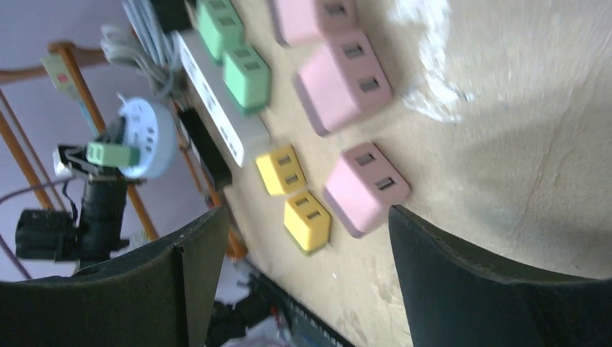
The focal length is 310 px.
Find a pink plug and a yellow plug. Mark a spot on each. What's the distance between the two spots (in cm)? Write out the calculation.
Pink plug: at (366, 186), depth ≈ 16.9 cm
Yellow plug: at (307, 220), depth ≈ 26.6 cm
Difference in the image plane ≈ 4.5 cm
Depth difference = 26.6 - 16.9 = 9.7 cm
Straight-line distance = sqrt(difference in the image plane^2 + depth difference^2) = sqrt(4.5^2 + 9.7^2) = 10.7 cm
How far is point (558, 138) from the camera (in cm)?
10.4
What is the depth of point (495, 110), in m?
0.119
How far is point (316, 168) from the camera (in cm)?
26.1
